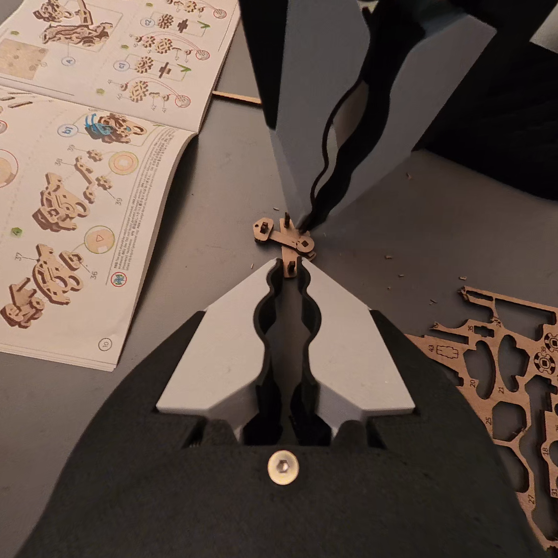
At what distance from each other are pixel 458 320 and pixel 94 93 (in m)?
0.27

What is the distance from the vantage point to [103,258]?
0.466 ft

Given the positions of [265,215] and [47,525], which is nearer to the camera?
[47,525]

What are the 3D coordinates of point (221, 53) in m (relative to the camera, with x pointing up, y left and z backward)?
(0.163, 0.041, -0.197)

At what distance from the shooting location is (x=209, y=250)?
6.14 inches

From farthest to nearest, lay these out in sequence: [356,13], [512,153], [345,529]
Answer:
[512,153] > [356,13] > [345,529]

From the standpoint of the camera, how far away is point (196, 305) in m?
0.15

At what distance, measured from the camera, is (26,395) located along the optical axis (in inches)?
5.04

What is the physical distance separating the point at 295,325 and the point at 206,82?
0.18 metres

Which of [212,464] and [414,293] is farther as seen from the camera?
[414,293]

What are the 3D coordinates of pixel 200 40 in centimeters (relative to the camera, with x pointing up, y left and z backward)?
(17.4, 5.7, -19.9)

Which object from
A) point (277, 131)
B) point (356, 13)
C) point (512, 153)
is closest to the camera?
point (356, 13)

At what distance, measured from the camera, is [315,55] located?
79 mm

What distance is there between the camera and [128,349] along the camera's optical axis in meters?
0.14

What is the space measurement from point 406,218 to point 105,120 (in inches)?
7.67

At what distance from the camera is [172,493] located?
4.7 cm

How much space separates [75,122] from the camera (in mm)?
157

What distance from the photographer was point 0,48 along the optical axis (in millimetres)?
181

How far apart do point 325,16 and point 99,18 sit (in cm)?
21.9

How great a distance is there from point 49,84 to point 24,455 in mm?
212

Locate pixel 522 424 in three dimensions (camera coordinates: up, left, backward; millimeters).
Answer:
(-80, -135, -136)

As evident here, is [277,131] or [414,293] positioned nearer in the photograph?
[277,131]

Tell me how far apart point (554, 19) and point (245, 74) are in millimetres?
309
